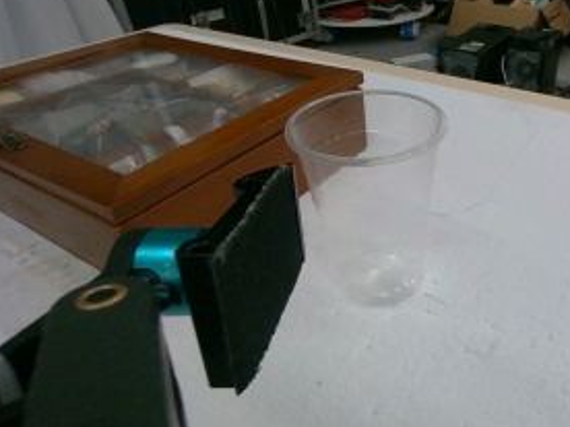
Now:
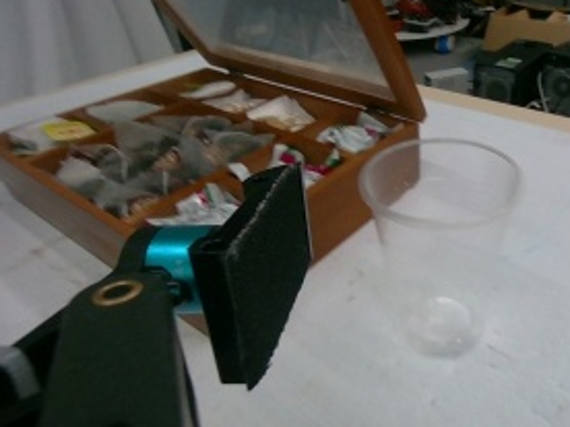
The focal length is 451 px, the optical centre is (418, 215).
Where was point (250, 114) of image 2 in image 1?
[192, 82]
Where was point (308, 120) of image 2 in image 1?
[251, 87]
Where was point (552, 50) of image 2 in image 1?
[515, 34]
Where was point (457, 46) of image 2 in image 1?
[422, 32]
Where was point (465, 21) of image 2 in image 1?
[430, 7]
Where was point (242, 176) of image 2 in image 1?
[179, 139]
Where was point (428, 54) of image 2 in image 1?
[394, 41]
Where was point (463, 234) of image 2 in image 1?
[384, 171]
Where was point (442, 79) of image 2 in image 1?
[408, 64]
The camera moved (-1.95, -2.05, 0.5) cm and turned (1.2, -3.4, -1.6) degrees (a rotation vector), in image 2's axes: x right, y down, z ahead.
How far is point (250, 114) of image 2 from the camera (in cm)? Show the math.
In image 1: (192, 82)
Lens distortion: small
With the camera's turn undone = (192, 82) rotated by (-1.2, 3.4, 1.6) degrees = (229, 90)
Parallax in y = 90 - 114 = -24 px
Pixels from centre = 90 - 215 = -125 px
Depth = (focal length * move down - pixels from centre * move ahead) / parallax = (451 * (-2.05) - (-125) * 0.5) / (-24) = (-924.55 - (-62.5)) / (-24) = -862.05 / (-24) = 35.9 cm
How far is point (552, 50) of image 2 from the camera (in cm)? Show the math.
In image 1: (515, 34)
Lens distortion: small
With the camera's turn undone = (515, 34) rotated by (-1.2, 3.4, 1.6) degrees = (547, 45)
Parallax in x = 547 - 552 = -5 px, too small to triangulate
Depth ≈ 171.8 cm
